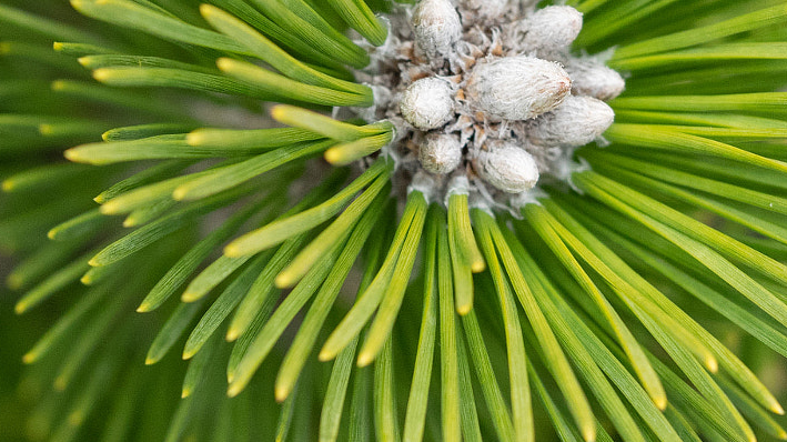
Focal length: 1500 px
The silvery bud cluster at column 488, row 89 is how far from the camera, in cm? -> 10.8 cm
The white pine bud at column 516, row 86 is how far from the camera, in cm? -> 10.6 cm
